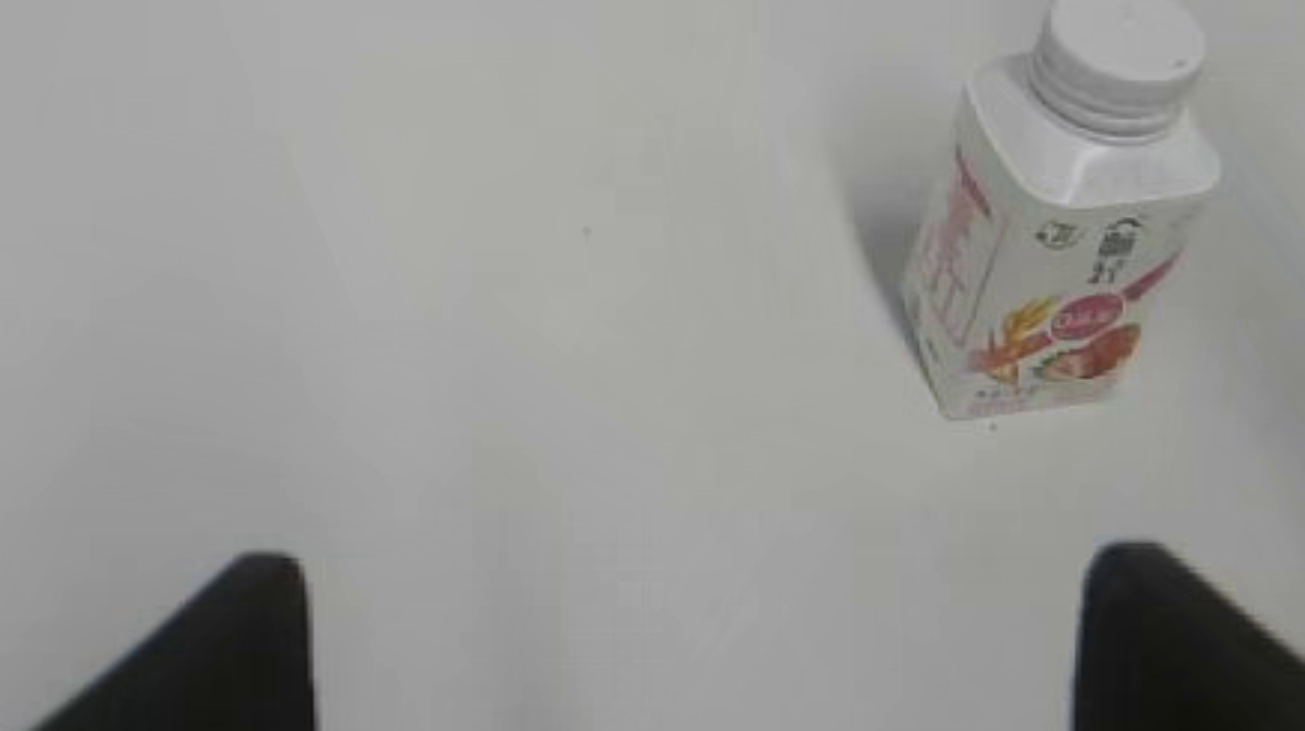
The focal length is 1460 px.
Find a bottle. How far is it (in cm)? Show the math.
Pixel: (1058, 255)
Edges: (952, 172), (1185, 247)
Span in pixels = √((1185 − 952)² + (247 − 172)²) = 245 px
Real span ≈ 5.2 cm
Depth = focal length × real span / span in pixels = 1460 × 5.2 / 245 = 31.0 cm
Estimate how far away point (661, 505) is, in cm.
33.7
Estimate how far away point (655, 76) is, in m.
0.437
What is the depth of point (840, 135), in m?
0.422
